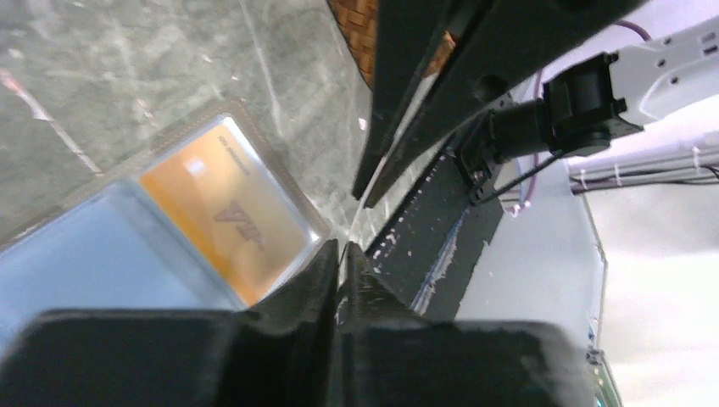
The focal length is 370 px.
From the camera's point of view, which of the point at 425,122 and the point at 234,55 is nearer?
the point at 425,122

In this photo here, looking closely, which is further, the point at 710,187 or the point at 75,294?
the point at 710,187

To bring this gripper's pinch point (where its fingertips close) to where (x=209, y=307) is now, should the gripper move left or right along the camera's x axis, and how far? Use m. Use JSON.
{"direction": "left", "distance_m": 0.066}

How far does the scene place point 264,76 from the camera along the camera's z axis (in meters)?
0.23

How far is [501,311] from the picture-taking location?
41.6 cm

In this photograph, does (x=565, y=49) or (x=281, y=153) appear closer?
(x=565, y=49)

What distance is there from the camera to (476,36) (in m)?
0.09

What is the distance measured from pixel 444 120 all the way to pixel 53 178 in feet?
0.52

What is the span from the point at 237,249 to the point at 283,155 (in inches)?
2.78

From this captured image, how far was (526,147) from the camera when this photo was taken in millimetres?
414

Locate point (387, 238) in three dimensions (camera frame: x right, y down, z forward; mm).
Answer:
(23, 26, 294)

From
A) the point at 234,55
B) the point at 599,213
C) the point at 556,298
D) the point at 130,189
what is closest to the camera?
the point at 130,189

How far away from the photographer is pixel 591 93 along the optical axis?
0.34 meters

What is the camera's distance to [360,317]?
74 millimetres

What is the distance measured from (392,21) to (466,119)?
3.5 cm

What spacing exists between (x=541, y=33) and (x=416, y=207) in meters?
0.25

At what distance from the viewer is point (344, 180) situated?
0.27 meters

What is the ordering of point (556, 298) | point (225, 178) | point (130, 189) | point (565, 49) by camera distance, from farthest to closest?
point (556, 298)
point (225, 178)
point (130, 189)
point (565, 49)

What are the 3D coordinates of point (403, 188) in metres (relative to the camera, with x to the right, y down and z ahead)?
(0.039, -0.015, 0.319)

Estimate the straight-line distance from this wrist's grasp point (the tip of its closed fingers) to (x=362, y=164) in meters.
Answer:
0.04

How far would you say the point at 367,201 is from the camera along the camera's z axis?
157 mm

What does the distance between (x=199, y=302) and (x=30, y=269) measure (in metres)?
0.07

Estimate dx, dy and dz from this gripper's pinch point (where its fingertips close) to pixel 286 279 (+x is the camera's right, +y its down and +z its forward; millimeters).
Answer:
(-36, 25, 64)

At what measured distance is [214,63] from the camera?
20.7 centimetres

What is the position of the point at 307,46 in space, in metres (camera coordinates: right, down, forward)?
(-0.036, -0.114, 0.260)

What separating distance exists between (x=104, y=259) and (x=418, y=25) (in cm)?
14.8

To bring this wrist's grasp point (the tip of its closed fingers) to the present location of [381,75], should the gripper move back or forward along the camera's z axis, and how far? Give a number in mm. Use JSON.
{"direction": "back", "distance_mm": 41}
